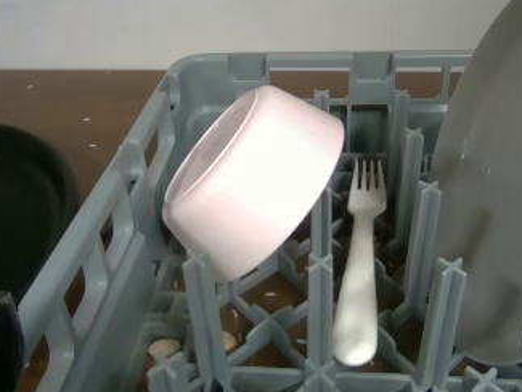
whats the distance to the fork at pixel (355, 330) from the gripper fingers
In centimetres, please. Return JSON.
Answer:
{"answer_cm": 17.9}
